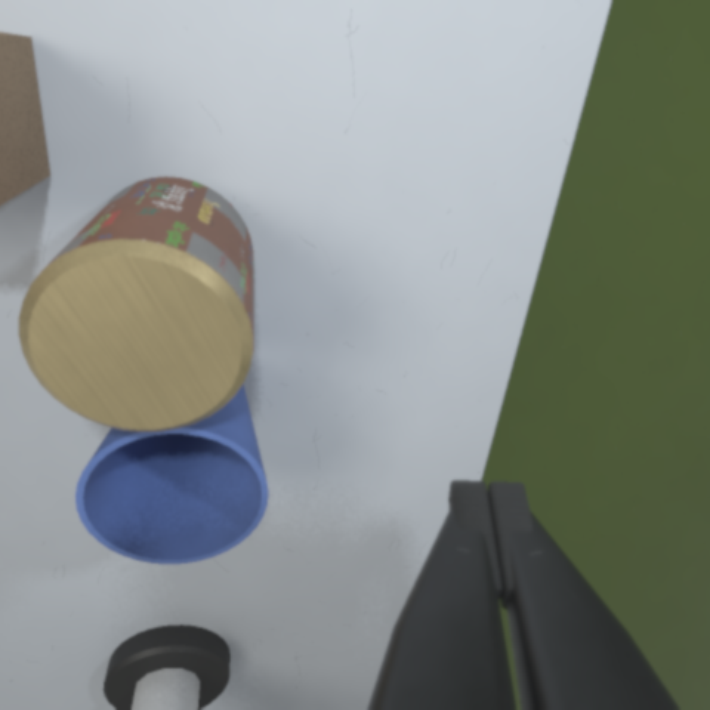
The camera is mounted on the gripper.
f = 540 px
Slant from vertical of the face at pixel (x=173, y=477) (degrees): 8°
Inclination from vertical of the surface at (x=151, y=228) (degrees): 0°
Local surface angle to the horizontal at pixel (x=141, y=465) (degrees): 82°
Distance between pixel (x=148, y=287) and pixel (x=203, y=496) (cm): 15.1 cm
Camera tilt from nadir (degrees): 30°
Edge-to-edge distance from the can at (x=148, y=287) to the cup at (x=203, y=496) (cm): 0.9 cm
